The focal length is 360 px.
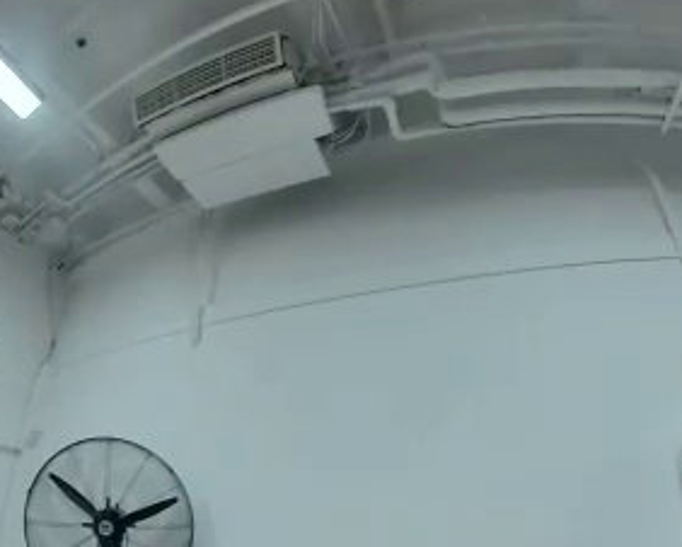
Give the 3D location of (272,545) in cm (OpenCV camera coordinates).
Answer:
(-35.9, 108.6, 128.7)

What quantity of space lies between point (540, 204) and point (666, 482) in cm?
145.2

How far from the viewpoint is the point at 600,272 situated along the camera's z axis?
141.6 centimetres

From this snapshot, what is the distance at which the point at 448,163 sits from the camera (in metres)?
2.132

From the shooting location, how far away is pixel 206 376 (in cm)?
189.8

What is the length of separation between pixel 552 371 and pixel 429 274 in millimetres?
732

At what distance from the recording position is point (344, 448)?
140.3 cm

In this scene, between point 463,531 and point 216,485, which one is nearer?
point 463,531

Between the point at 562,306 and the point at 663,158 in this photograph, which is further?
the point at 663,158

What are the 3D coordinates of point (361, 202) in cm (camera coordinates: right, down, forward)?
(10.8, -40.5, 217.8)

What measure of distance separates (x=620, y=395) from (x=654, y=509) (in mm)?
473

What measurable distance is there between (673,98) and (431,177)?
4.259 ft

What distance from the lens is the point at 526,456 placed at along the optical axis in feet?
3.631

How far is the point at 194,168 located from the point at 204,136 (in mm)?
212

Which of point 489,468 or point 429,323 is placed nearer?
point 489,468

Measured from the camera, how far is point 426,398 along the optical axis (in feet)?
4.563

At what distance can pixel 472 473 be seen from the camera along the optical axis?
1150 millimetres

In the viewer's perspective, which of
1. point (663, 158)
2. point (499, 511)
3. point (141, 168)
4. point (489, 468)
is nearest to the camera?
point (499, 511)

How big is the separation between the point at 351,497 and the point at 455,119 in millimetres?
1703

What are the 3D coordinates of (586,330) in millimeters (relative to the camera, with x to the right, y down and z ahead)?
(1004, 187, 1291)

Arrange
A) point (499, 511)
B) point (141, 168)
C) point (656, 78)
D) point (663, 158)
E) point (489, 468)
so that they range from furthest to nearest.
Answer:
point (141, 168)
point (663, 158)
point (656, 78)
point (489, 468)
point (499, 511)

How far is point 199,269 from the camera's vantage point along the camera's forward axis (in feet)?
7.763

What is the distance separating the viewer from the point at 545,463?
3.485ft
